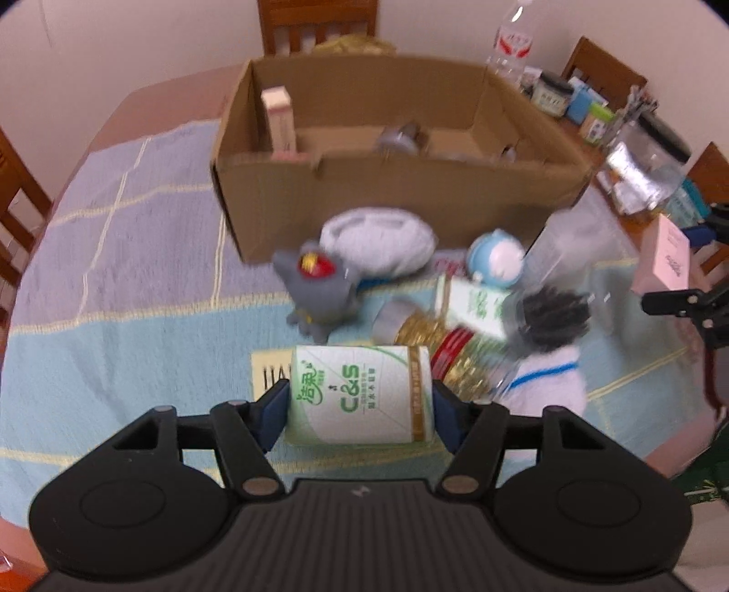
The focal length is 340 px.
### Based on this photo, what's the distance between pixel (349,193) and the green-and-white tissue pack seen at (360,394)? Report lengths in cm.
Around 13.6 cm, point to point.

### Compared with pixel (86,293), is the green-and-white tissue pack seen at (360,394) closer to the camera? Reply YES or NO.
YES.

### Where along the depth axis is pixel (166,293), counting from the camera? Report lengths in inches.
Depth: 9.9 in.

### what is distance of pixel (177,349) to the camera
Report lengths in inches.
Around 9.0 in.

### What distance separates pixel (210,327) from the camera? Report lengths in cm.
Somewhere near 24.1 cm.

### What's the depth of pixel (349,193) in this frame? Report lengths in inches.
That's 8.4 in.

